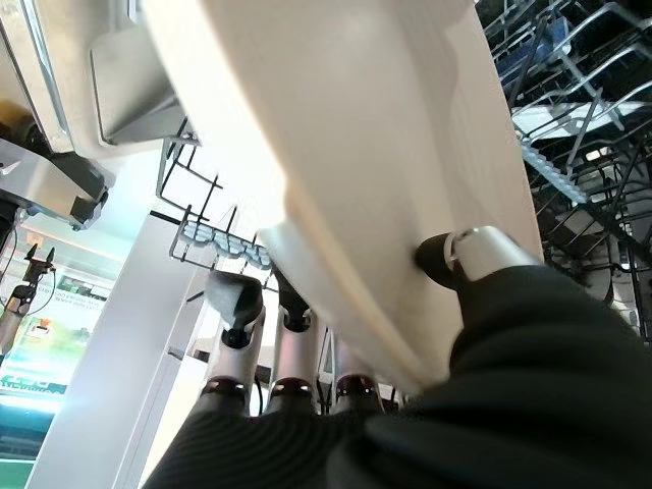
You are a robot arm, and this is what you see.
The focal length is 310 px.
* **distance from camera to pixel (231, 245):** 374 millimetres.
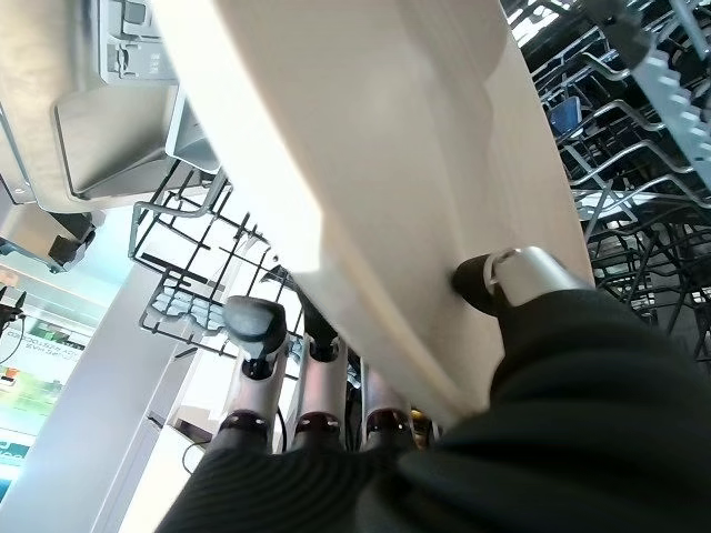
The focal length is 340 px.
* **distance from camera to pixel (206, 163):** 287 millimetres.
